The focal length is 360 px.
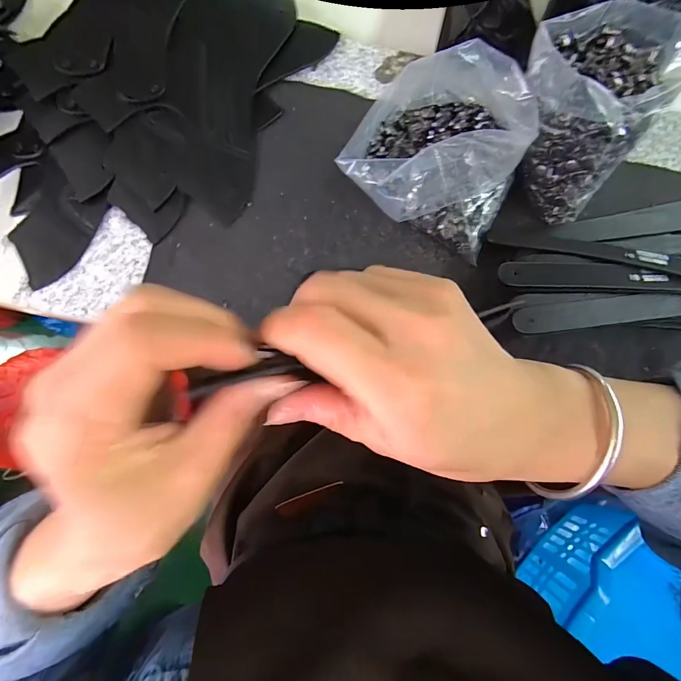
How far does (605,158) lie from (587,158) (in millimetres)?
12

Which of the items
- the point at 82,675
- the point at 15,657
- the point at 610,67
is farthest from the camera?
the point at 610,67

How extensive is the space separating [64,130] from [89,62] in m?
0.055

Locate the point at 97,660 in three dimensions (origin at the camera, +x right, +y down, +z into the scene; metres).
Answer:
(-0.138, 0.181, 0.202)

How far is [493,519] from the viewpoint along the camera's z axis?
0.361 m

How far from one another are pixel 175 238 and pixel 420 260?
0.646 feet

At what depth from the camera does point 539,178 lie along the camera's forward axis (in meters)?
0.281

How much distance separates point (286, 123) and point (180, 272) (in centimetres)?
15.5

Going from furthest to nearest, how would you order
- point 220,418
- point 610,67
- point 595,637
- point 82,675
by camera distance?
1. point 595,637
2. point 610,67
3. point 82,675
4. point 220,418

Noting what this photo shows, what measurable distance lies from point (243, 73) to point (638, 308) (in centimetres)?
36.7

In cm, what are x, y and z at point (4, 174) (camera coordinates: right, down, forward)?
(-27.9, -13.7, 29.6)

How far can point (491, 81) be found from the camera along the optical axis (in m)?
0.259

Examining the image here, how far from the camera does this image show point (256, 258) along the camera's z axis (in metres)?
0.286

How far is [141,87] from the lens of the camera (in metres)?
0.273

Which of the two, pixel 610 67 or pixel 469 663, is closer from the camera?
pixel 469 663

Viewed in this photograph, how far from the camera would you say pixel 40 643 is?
152 millimetres

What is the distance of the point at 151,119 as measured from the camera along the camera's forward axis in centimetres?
27.8

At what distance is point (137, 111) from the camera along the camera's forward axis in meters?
0.275

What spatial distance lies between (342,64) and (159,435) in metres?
0.352

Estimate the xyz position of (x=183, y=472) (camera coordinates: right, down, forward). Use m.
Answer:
(-0.052, 0.044, 0.119)

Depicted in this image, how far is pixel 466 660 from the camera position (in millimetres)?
160

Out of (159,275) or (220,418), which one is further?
(159,275)

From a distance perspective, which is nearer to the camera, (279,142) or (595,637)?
(279,142)
